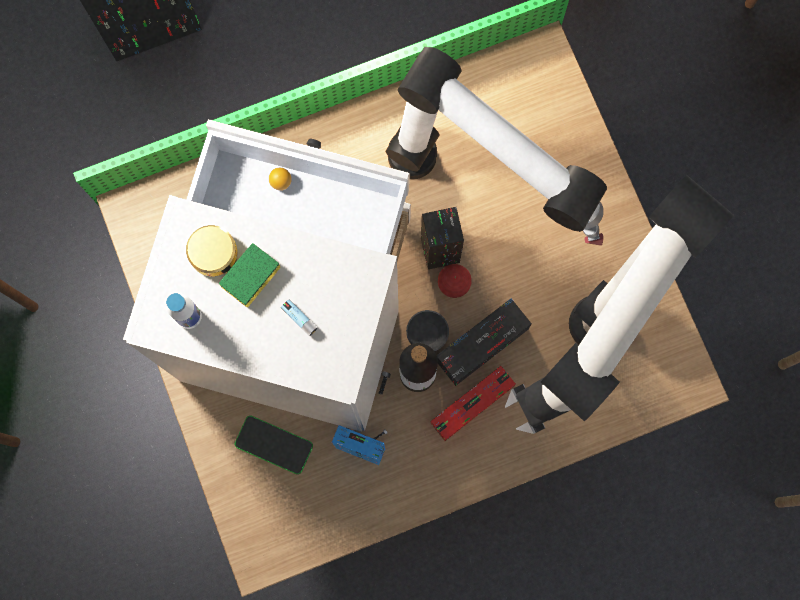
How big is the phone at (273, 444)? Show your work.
True size ≈ 15.4 cm
Endpoints: (240, 430), (307, 459)
Size in the image = √((307 - 240)² + (459 - 430)²) = 73 px
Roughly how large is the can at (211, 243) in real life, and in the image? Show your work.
True size ≈ 8.7 cm
Endpoints: (211, 225), (211, 275)
Size in the image = 275 - 225 = 50 px
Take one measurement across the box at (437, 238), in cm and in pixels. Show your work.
True size ≈ 8.3 cm
Endpoints: (422, 242), (462, 233)
Size in the image = √((462 - 422)² + (242 - 233)²) = 41 px
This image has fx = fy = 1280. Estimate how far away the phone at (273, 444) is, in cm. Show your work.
Depth = focal length × true size / size in the image = 1280 × 15.4 / 73 = 270.0 cm
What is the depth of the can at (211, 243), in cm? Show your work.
Depth = focal length × true size / size in the image = 1280 × 8.7 / 50 = 222.7 cm
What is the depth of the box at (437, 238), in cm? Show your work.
Depth = focal length × true size / size in the image = 1280 × 8.3 / 41 = 259.1 cm
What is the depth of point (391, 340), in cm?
272.8
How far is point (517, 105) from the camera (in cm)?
282.5
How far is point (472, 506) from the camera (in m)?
3.492
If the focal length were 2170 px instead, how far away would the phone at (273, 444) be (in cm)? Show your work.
Depth = focal length × true size / size in the image = 2170 × 15.4 / 73 = 457.8 cm
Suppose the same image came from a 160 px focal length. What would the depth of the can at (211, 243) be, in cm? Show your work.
Depth = focal length × true size / size in the image = 160 × 8.7 / 50 = 27.8 cm
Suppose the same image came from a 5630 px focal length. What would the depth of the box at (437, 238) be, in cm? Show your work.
Depth = focal length × true size / size in the image = 5630 × 8.3 / 41 = 1139.7 cm
